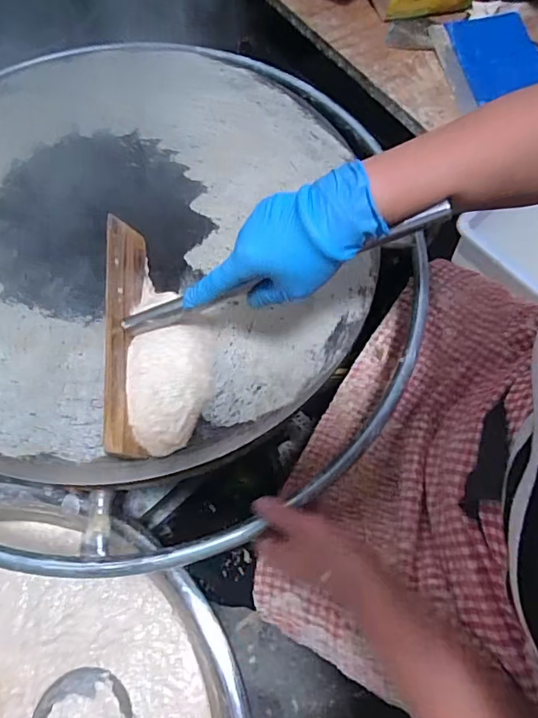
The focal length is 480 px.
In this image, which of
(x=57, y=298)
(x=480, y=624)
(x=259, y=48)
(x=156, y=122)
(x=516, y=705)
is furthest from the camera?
(x=259, y=48)

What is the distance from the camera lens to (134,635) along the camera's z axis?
0.59 metres

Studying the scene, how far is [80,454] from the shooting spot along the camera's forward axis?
16.87 inches

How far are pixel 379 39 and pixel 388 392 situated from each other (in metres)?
0.56

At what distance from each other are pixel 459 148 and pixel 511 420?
0.693ft

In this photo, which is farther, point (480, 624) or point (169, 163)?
point (169, 163)

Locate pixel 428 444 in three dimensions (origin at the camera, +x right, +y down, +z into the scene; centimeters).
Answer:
(16.4, 8.7, 51.8)

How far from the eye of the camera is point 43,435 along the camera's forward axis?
1.419 ft

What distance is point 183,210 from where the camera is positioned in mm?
539

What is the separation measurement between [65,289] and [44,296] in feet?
0.07

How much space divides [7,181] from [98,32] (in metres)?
0.70

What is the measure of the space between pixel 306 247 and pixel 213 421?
7.52 inches

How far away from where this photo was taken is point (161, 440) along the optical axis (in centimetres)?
41.4

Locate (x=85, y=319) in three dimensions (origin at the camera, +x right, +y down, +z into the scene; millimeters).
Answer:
(-188, -42, 480)

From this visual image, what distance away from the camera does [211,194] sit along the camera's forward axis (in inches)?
21.76

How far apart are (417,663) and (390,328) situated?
38.6 cm

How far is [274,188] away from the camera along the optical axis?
1.875 ft

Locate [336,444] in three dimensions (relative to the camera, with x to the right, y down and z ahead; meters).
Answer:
(0.077, 0.098, 0.585)

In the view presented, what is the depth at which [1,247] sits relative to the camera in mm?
498

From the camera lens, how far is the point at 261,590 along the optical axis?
0.49m

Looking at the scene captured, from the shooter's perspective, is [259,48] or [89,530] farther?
[259,48]

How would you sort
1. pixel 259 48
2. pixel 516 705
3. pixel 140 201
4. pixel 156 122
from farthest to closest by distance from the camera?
pixel 259 48 > pixel 156 122 > pixel 140 201 > pixel 516 705

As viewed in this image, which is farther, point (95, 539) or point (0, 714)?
point (0, 714)
